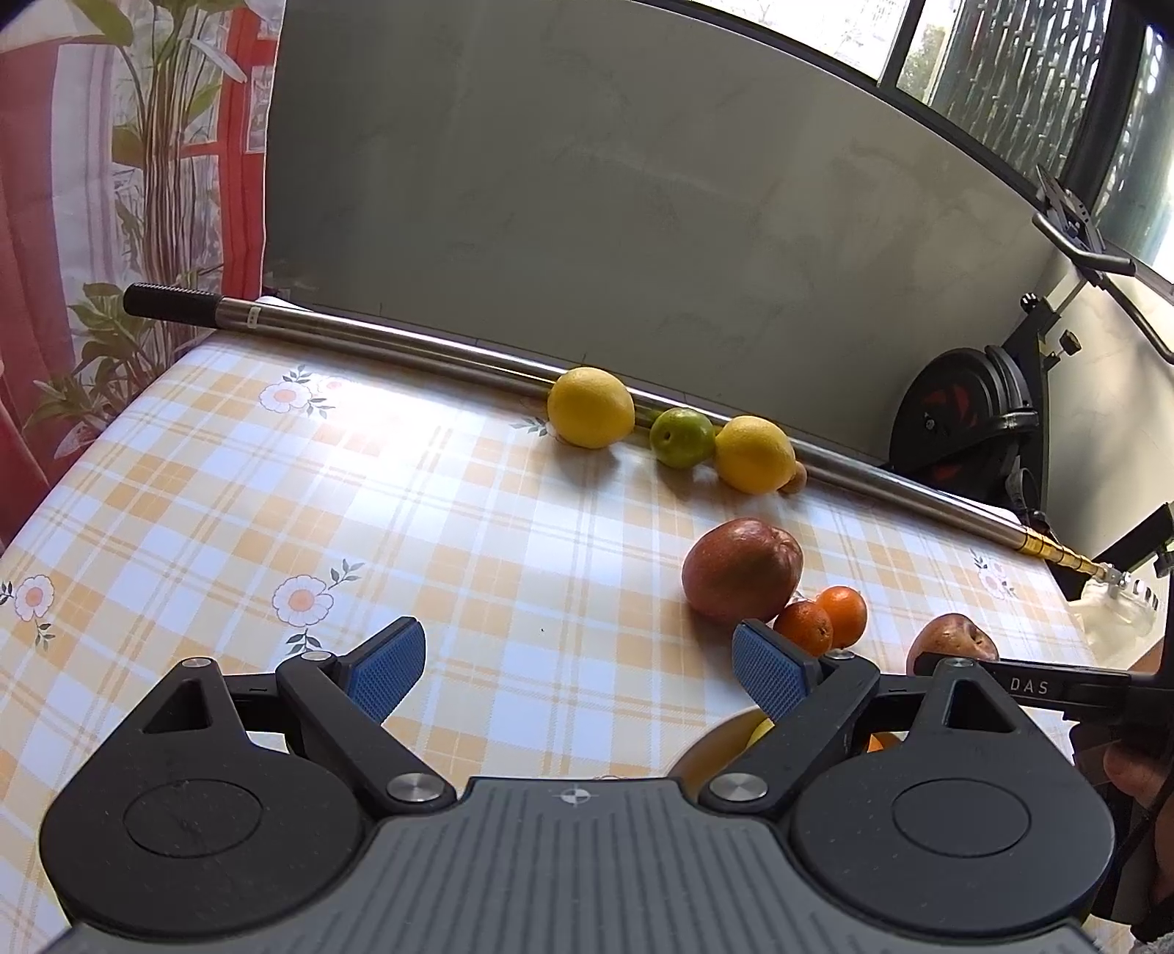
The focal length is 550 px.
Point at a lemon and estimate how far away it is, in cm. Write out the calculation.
Location: (591, 407)
Opposite edges: (546, 408), (634, 408)
Size in the image = 634 - 546 = 88 px
Physical size: about 6.2 cm
Distance = focal length * physical size / size in the image = 550 * 6.2 / 88 = 38.8 cm
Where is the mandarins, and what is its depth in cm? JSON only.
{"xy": [804, 626], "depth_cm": 28.3}
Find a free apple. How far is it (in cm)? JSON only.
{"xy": [742, 569], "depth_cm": 27.9}
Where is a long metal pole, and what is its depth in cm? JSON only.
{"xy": [441, 341], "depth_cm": 41.1}
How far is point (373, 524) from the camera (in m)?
0.297
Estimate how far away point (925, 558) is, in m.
0.414
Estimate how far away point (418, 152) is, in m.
1.140
